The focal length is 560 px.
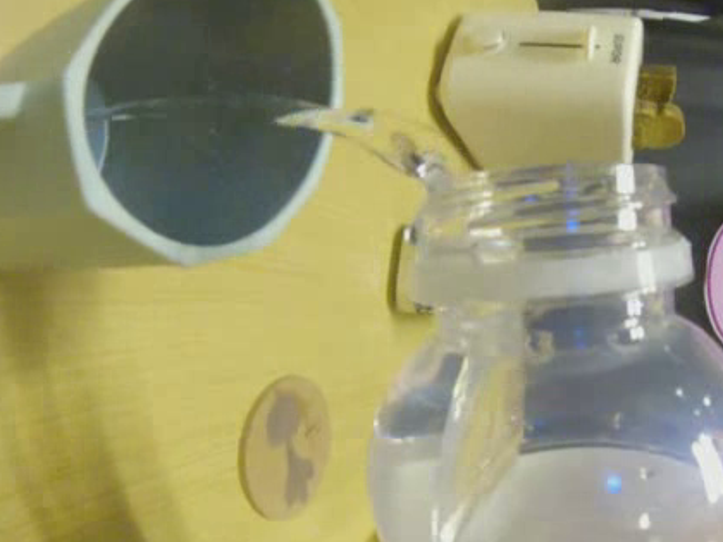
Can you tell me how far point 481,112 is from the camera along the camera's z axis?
1.450 ft

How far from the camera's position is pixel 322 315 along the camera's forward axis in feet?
1.17

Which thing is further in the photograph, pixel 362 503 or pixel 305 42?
pixel 362 503

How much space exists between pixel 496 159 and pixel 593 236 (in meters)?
0.47

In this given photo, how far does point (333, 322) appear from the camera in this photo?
0.37 m

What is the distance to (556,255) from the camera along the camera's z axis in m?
0.08

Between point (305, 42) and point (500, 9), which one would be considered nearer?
point (305, 42)

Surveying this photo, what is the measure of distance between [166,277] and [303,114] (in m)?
0.13

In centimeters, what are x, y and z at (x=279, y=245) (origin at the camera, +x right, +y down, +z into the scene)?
(-4.6, -1.8, 31.5)

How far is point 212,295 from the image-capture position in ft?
0.87

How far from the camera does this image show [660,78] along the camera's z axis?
0.44 metres

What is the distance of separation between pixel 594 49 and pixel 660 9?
527mm

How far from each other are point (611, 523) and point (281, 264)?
0.882 ft

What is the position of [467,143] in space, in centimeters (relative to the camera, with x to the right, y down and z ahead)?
(8.5, -13.4, 50.3)

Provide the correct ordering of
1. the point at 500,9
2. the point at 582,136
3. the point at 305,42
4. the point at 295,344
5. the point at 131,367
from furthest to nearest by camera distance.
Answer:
the point at 500,9 > the point at 582,136 > the point at 295,344 > the point at 131,367 > the point at 305,42

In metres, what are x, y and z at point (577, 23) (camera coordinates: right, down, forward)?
(0.139, -0.238, 0.395)

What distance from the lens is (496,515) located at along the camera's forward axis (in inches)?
2.83

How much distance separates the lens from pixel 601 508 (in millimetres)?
66

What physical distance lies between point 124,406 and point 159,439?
2.7 centimetres

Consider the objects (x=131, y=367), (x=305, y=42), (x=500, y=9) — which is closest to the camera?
(x=305, y=42)

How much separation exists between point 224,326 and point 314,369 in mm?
90

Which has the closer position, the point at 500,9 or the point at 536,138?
the point at 536,138

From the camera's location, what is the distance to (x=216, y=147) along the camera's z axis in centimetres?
14.8
